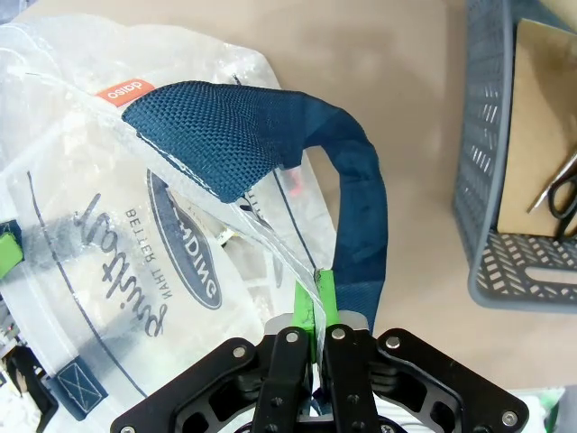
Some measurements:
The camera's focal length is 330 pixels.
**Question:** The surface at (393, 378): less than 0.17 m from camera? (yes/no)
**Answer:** Yes

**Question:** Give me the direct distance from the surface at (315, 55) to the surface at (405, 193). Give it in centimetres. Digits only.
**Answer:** 16.4

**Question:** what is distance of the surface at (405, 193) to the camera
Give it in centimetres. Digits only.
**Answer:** 30.6

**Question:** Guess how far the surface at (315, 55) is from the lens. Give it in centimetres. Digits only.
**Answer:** 29.7

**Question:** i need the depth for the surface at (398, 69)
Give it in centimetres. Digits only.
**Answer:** 27.3

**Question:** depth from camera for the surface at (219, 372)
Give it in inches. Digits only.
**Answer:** 3.6

